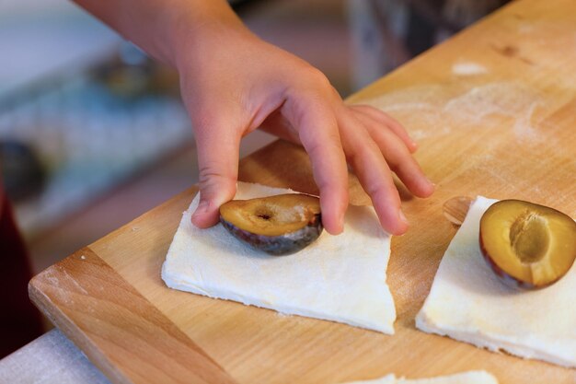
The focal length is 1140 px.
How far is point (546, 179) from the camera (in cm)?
50.8
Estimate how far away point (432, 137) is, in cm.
53.8
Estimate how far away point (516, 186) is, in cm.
50.5
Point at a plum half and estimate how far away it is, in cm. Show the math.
Location: (274, 222)
Endpoints: (220, 220), (321, 223)
Span in pixels = sqrt((321 - 220)**2 + (223 - 220)**2) = 101 px
Physical span ~ 4.1 cm
Distance = focal length * physical span / span in pixels = 1140 * 4.1 / 101 = 46.3 cm
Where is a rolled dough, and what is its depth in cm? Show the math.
Location: (293, 276)
Endpoints: (167, 254), (385, 280)
Span in pixels = sqrt((385 - 167)**2 + (280 - 254)**2) = 220 px
Physical span ~ 8.9 cm
Distance = focal length * physical span / span in pixels = 1140 * 8.9 / 220 = 46.1 cm
